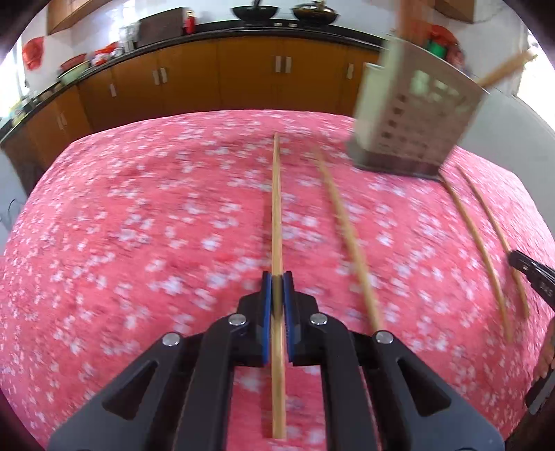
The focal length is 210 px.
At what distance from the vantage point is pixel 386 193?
0.619 ft

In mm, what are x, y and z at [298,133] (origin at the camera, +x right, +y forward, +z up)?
(28, 243, 115)

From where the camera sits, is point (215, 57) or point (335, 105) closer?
point (215, 57)

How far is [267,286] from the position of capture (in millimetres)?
99

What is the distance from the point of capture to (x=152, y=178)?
0.606ft

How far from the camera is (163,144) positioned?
22.2cm

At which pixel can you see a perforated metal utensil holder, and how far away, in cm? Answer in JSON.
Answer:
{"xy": [412, 118], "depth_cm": 15.6}

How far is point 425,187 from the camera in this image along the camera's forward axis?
20.4 cm

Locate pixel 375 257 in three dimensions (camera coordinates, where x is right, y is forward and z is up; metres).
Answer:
(0.074, 0.145, -0.023)

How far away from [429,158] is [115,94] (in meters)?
1.744

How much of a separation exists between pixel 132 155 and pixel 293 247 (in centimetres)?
22.2

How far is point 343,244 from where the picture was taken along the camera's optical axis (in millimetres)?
151

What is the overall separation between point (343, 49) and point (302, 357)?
1.435 meters

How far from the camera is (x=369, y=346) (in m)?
0.060

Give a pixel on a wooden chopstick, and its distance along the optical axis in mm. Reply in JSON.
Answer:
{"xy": [276, 208], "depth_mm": 161}

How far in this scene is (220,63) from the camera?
0.958 m

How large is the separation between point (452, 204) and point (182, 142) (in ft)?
1.102

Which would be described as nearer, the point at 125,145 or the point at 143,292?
the point at 143,292

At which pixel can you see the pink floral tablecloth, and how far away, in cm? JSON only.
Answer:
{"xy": [138, 225], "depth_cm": 15.0}

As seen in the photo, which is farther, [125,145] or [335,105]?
[335,105]
